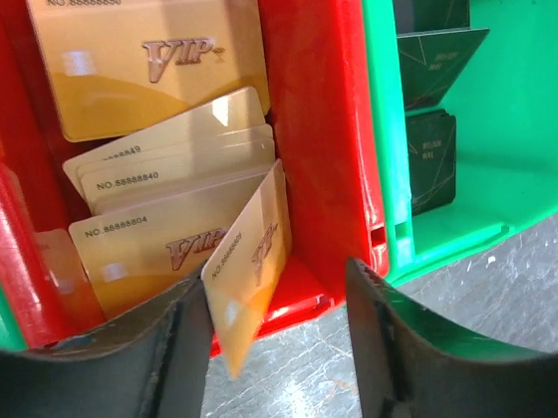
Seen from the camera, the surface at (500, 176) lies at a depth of 22 cm.
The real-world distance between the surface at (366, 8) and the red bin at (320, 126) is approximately 4 cm.
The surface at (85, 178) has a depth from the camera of 16 cm.
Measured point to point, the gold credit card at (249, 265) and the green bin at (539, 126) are 16 cm apart.
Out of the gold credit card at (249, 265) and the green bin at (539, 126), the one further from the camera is the green bin.
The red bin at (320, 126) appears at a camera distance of 15 cm.
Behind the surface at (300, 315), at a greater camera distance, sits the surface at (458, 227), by 4 cm.
